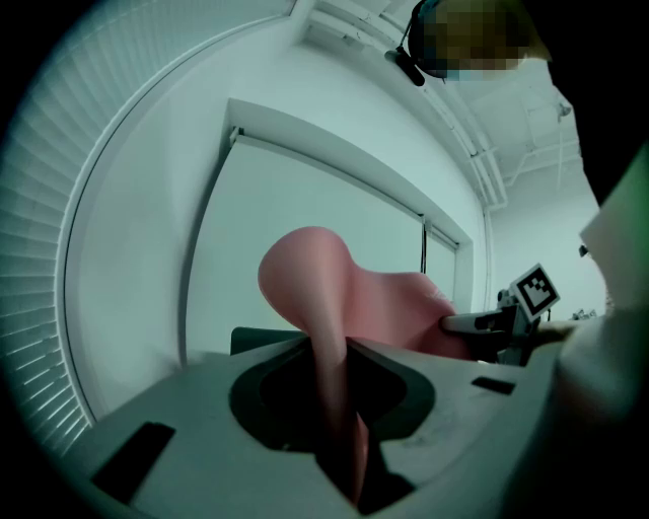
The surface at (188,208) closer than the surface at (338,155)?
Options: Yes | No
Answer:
Yes
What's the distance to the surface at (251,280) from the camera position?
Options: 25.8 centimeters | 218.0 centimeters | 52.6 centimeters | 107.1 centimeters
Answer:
52.6 centimeters
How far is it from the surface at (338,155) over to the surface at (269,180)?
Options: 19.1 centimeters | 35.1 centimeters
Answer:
35.1 centimeters
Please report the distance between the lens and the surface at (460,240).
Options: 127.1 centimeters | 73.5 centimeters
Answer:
127.1 centimeters
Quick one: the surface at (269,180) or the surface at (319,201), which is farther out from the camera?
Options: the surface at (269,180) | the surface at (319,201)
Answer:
the surface at (319,201)
